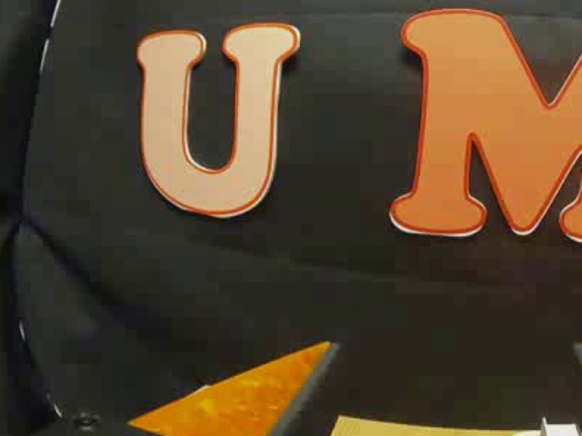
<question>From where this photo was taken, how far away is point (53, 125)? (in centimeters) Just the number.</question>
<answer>86.0</answer>
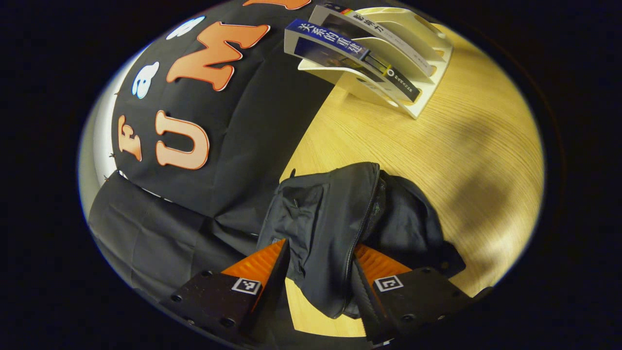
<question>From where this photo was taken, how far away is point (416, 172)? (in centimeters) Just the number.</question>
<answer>18.0</answer>
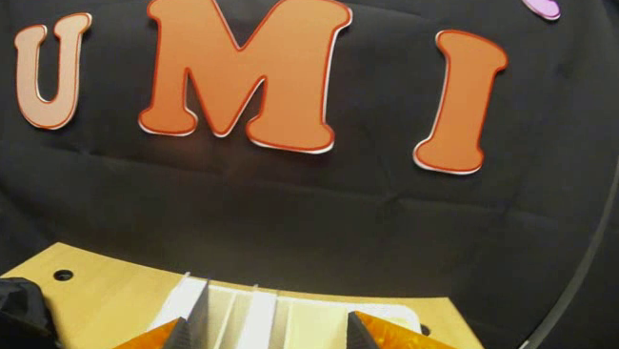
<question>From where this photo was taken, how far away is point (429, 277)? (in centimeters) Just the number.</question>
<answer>66.2</answer>
